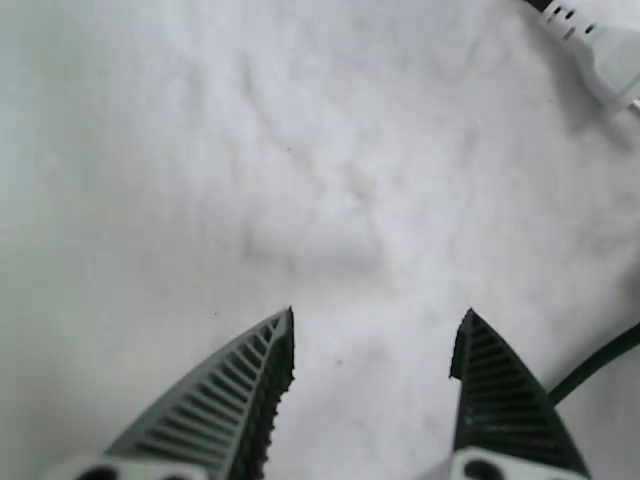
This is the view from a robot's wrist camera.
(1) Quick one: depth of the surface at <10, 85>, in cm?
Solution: 16.9 cm
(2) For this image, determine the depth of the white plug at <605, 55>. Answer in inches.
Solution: 5.2 in
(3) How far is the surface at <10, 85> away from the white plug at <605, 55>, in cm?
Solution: 20.3 cm
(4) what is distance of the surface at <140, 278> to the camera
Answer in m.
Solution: 0.167 m
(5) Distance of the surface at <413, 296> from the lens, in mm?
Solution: 155 mm
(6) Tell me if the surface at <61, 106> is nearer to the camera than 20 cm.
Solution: Yes
